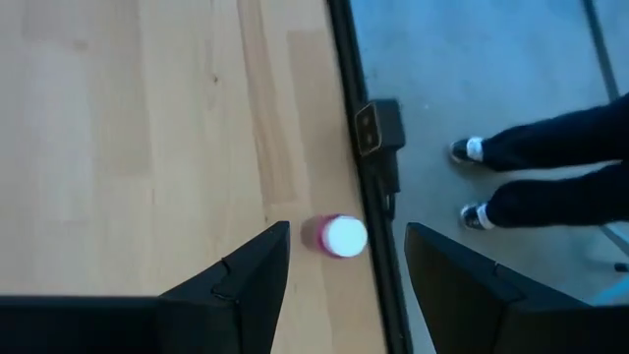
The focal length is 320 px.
Operator: Tell me how much farther the gripper must advance to line up with the pink pot located at (336, 236). Use cm.
Robot: Roughly 9.0 centimeters
Operator: Up or down in the image to point at the pink pot located at (336, 236)?
Robot: Down
